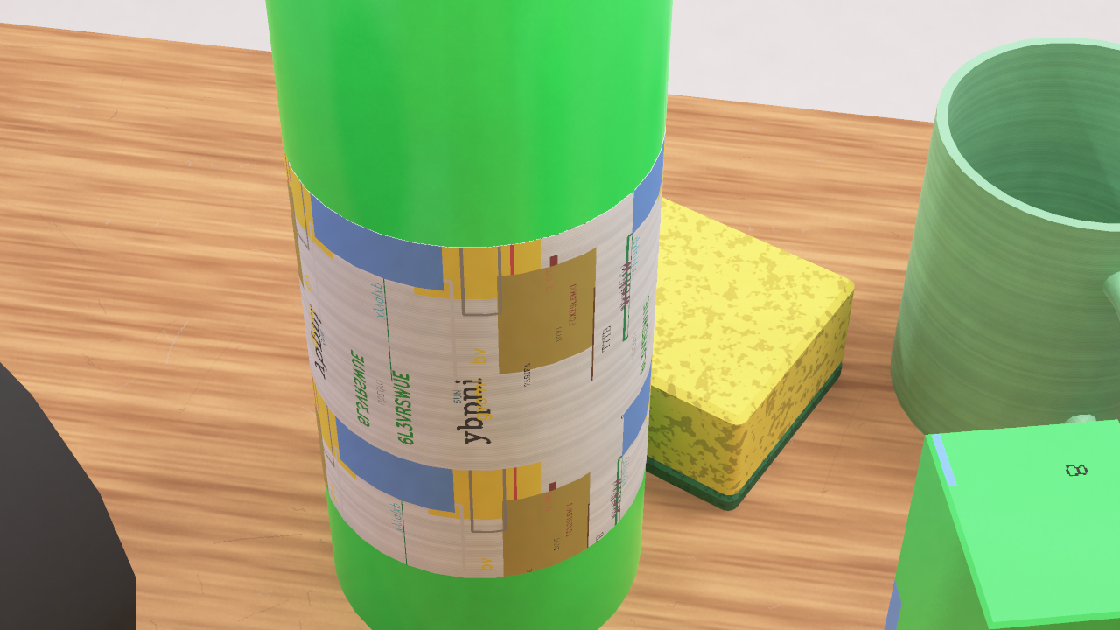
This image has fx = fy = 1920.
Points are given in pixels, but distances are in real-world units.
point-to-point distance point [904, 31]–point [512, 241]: 75.4 inches
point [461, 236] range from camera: 16.0 inches
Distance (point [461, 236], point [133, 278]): 9.8 inches
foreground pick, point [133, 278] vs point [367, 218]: point [367, 218]
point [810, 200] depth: 25.8 inches
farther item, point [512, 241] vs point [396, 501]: point [396, 501]
